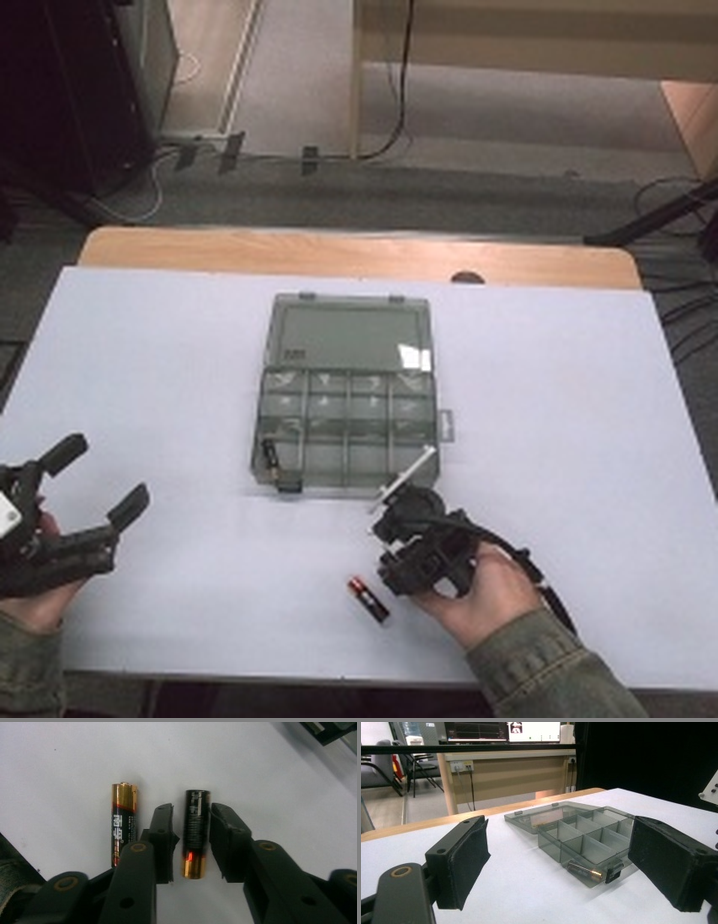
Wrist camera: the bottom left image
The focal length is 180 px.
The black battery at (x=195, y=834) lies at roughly 9.5 centimeters from the camera.
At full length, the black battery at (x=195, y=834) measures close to 5.0 centimeters.
